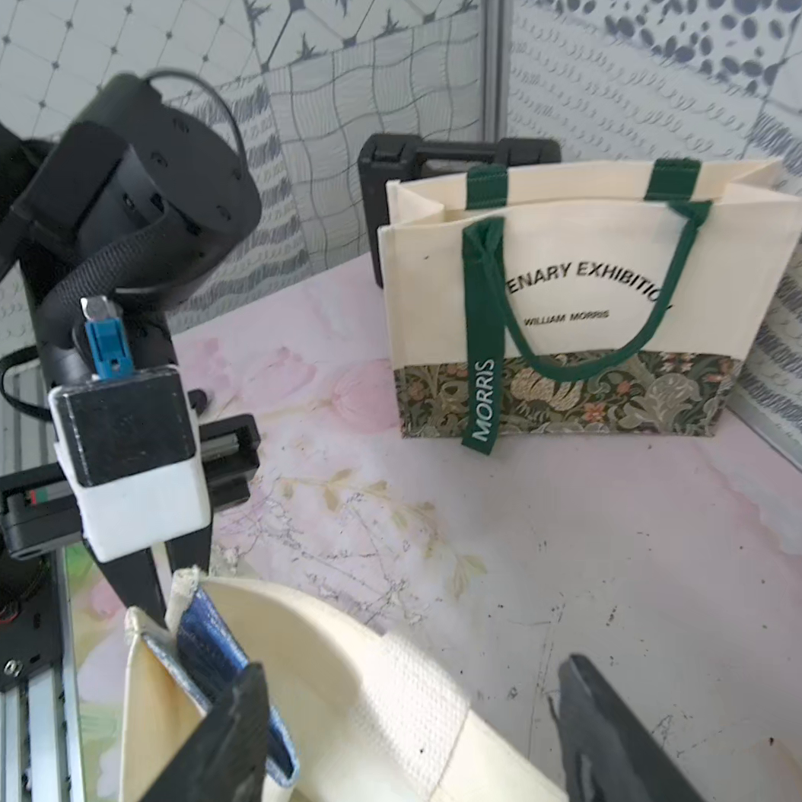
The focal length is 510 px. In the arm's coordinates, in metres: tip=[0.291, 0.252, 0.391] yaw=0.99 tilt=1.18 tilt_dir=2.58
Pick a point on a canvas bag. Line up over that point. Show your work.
Canvas bag: pixel (579, 285)
Spot straight below the gripper: (422, 771)
Offset right in the image ≈ 0.145 m
Offset up in the image ≈ 0.357 m
Image right, in the arm's axes = (cos(yaw), sin(yaw)) = (cos(0.99), sin(0.99)) = (0.549, 0.836)
Image up, in the arm's axes = (-sin(yaw), cos(yaw)) = (-0.836, 0.549)
Move = offset right × image right + offset up × image up = 0.145 × (0.549, 0.836) + 0.357 × (-0.836, 0.549) = (-0.219, 0.317) m
Goal = tip + move = (0.291, 0.252) + (-0.219, 0.317) = (0.072, 0.569) m
Length of the move = √((-0.219)² + 0.317²) = 0.385 m
Lined up already (within 0.02 m)? 0.385 ≥ 0.02, so no
